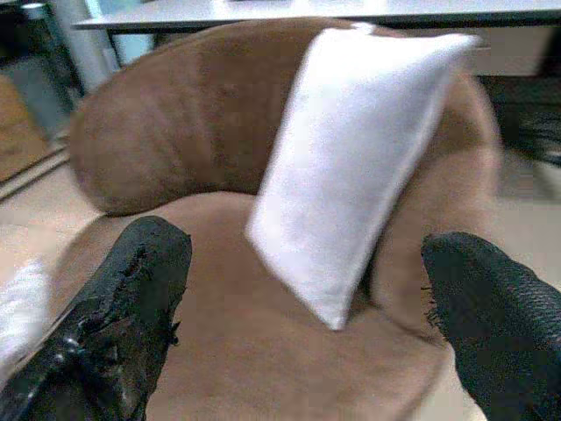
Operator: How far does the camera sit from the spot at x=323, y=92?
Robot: 50.2 cm.
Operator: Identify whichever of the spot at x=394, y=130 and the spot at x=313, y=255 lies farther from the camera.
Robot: The spot at x=313, y=255.
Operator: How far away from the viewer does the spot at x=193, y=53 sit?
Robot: 82.1 cm.
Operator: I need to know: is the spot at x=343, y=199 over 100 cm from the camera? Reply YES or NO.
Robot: NO.
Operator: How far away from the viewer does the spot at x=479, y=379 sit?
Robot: 8.0 cm.
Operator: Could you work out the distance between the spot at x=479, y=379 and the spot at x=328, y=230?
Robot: 43.0 cm.
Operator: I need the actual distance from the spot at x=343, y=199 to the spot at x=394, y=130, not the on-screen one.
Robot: 11.2 cm.
